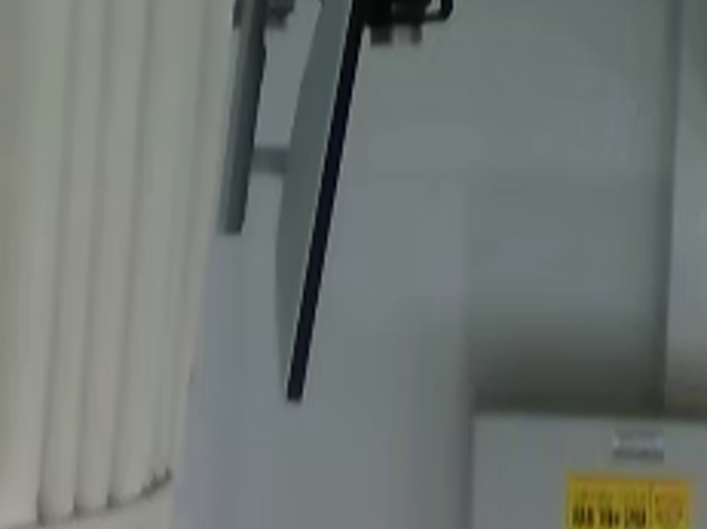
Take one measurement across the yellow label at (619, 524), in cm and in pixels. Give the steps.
Actual span ≈ 16.3 cm
Edge pixels: (564, 524), (693, 524)
Apparent span = 693 - 564 = 129 px
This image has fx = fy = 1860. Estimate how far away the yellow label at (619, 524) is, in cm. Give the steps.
Distance from the camera = focal length × actual span / apparent span = 1860 × 16.3 / 129 = 235.0 cm
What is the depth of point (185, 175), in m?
0.898
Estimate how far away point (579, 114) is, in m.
2.439
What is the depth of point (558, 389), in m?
2.433
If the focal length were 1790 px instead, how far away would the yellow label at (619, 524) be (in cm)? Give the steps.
Distance from the camera = focal length × actual span / apparent span = 1790 × 16.3 / 129 = 226.2 cm
